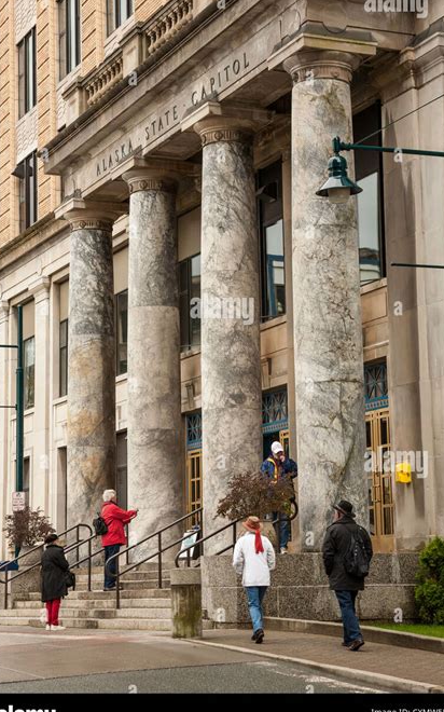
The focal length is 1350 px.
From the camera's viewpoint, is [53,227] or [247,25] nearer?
[247,25]

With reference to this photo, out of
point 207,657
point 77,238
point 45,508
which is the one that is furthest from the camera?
point 45,508

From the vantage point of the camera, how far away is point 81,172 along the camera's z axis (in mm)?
31130

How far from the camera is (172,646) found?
1773 centimetres

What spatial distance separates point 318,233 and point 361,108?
4.35 metres

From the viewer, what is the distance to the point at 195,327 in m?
31.1

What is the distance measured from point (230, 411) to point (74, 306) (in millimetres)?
8467

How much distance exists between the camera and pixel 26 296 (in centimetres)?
4185

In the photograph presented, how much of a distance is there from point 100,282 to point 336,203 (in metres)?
12.6

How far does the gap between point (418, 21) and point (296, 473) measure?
26.5 feet

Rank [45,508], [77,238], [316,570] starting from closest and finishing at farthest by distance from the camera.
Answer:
1. [316,570]
2. [77,238]
3. [45,508]

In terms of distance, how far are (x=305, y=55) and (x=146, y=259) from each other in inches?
281

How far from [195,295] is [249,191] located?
20.4 ft

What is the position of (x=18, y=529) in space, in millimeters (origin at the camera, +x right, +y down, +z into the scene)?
(-4599, 3915, 30575)

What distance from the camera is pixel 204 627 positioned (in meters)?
20.6

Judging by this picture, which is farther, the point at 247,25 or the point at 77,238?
the point at 77,238

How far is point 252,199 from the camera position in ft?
82.6

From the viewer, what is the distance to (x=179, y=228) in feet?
104

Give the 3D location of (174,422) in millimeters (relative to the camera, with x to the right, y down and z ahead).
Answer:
(-991, 1370, 27882)

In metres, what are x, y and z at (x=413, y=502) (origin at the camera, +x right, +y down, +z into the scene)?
(3.16, 2.42, 22.33)

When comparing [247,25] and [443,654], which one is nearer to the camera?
[443,654]

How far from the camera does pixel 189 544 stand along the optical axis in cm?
2591

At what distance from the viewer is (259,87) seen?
24.4 metres
